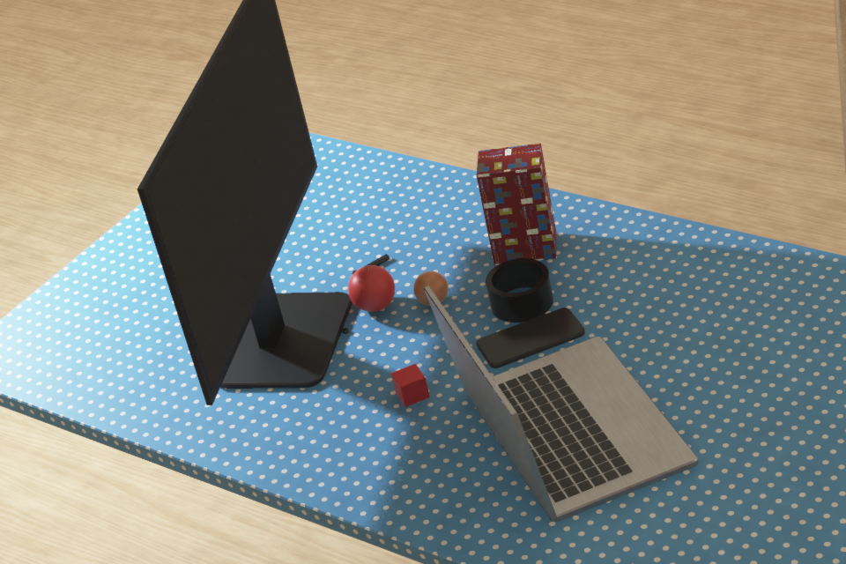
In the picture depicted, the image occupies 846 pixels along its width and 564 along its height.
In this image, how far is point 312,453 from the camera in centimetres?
270.8

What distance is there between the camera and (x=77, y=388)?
293.0cm

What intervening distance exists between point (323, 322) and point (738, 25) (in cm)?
215.6

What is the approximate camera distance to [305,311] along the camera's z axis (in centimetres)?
296.4

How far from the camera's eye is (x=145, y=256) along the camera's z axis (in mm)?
3185

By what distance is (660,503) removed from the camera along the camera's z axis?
2501 millimetres

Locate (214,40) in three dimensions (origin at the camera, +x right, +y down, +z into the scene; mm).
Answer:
(-555, -644, 5196)

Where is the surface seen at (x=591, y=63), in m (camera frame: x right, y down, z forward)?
(0.410, -0.532, 4.739)

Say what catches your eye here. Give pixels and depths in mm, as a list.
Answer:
- laptop (571, 422): 2641 mm
- phone (530, 337): 2813 mm

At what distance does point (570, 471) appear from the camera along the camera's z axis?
256.1cm

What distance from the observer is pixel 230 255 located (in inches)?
106.64

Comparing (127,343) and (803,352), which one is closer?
(803,352)

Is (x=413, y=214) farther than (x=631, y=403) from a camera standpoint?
Yes

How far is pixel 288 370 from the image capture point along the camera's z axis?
2853 millimetres

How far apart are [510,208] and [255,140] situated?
40.0 centimetres

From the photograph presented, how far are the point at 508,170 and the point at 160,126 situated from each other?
84.67 inches

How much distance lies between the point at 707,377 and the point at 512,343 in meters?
0.295

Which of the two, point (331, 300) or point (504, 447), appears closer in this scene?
point (504, 447)
